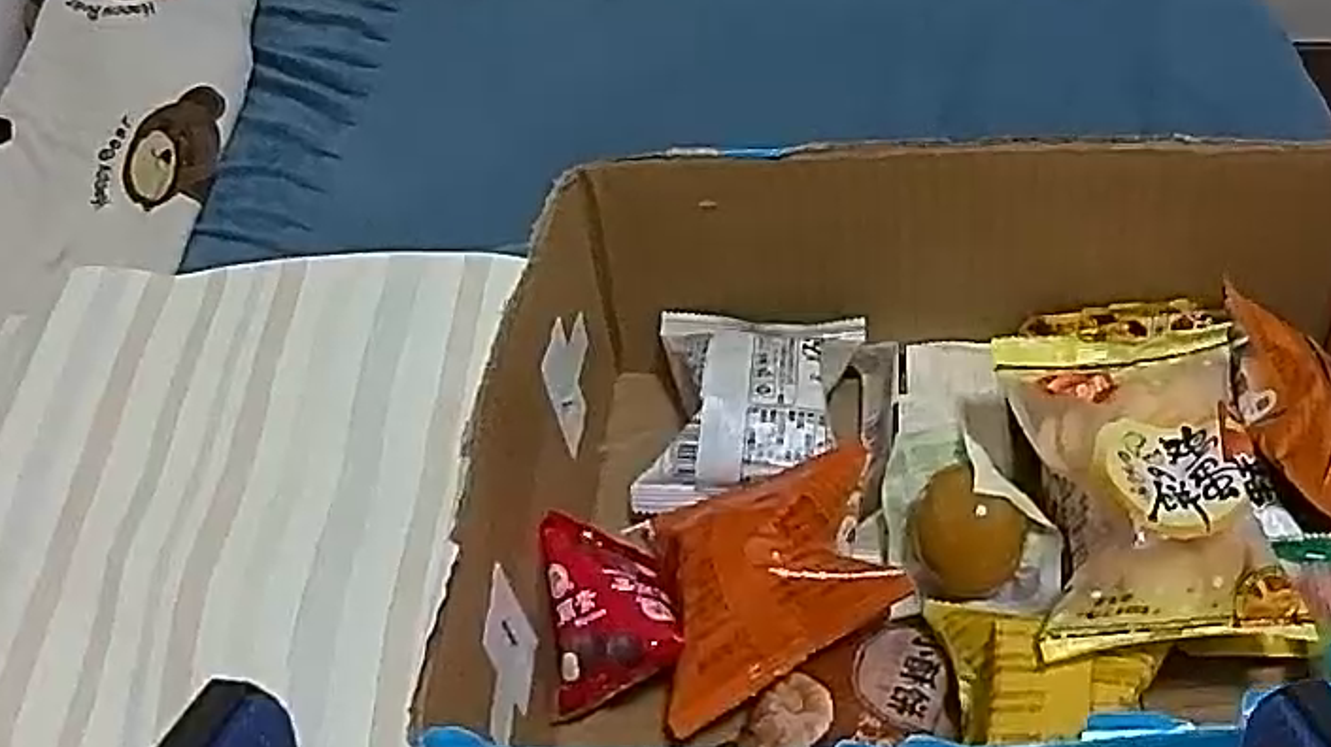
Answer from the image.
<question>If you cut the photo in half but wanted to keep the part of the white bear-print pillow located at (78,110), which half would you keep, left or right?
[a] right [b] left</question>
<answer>b</answer>
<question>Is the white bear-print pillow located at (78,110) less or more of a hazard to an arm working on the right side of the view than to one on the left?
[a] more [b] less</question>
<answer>b</answer>
